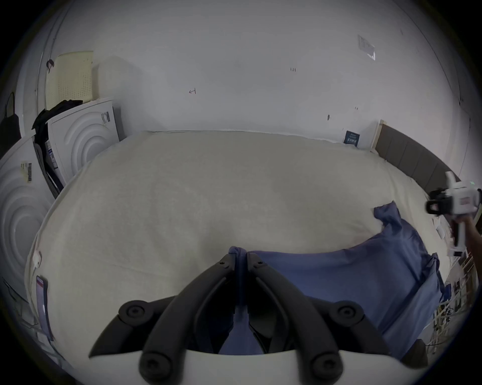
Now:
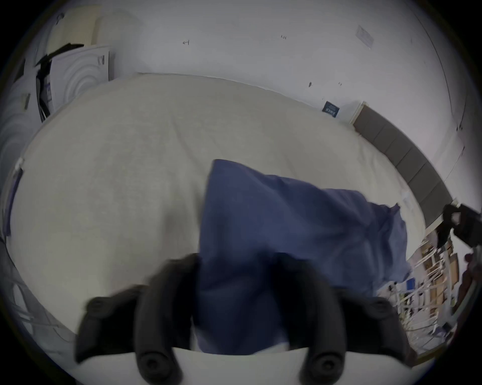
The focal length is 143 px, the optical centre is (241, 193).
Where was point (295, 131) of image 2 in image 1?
[345, 225]
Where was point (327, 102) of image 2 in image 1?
[347, 132]
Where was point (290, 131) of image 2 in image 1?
[341, 232]
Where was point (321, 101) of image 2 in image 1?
[342, 132]
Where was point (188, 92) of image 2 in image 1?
[214, 183]
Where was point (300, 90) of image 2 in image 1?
[319, 126]
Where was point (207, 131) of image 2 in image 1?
hidden
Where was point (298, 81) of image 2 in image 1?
[316, 117]
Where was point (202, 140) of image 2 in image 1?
hidden
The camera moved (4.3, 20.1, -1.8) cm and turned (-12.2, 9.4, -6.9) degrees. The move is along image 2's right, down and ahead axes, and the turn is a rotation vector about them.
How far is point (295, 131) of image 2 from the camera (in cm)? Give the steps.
Same point in image 1: (345, 225)
Lens distortion: too large to triangulate
Estimated depth ~ 33.4 cm
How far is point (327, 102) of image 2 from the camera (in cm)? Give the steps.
Same point in image 1: (347, 132)
Lens distortion: too large to triangulate
Estimated depth ~ 95.2 cm
